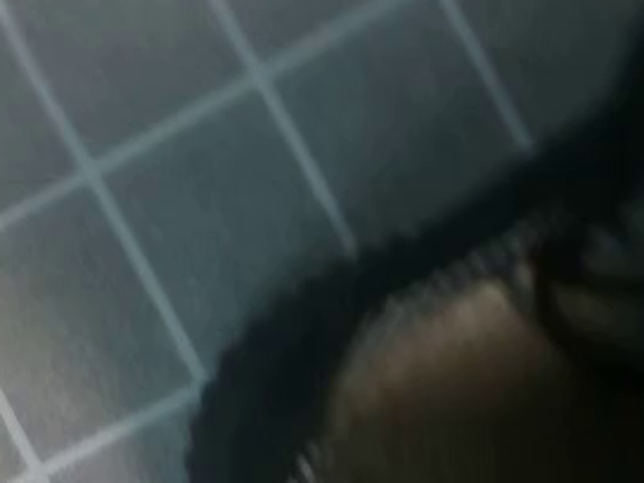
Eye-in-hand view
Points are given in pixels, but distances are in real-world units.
Q1. How far is point x=356, y=356 located from point x=408, y=344? Round it. Reply in plain English.
A1. Straight line: 1 centimeter.

Q2. What's the as-the-crow-flies distance from point x=143, y=185 to point x=453, y=361? Round it. Reply in plain English.
A2. Looks like 7 centimeters.

Q3. Find the distance between point x=441, y=219 and point x=453, y=327. Round it. Reply in plain English.
A3. Around 2 centimeters, point to point.

